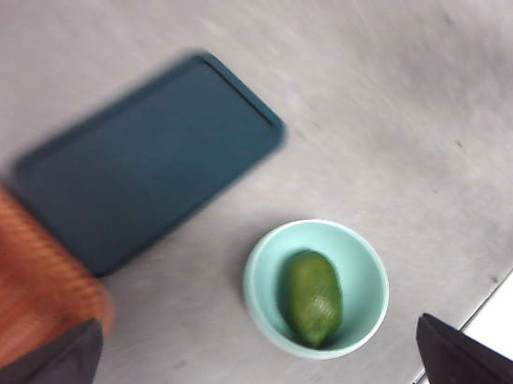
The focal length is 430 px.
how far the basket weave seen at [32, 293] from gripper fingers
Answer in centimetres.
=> About 33.2 centimetres.
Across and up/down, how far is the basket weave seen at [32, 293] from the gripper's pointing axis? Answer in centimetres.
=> Left: 20.5 centimetres, down: 12.0 centimetres.
